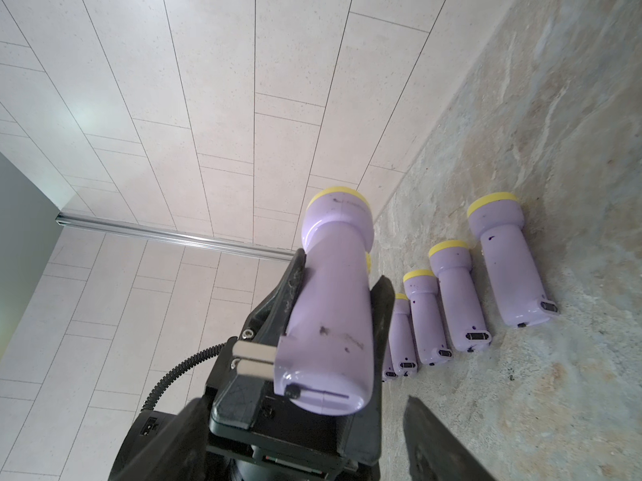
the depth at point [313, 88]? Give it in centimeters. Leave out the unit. 47.1
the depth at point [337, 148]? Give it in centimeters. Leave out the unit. 56.4
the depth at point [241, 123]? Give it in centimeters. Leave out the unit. 52.3
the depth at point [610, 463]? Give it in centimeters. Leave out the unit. 19.7
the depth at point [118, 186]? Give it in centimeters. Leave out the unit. 67.4
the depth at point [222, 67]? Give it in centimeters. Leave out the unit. 44.5
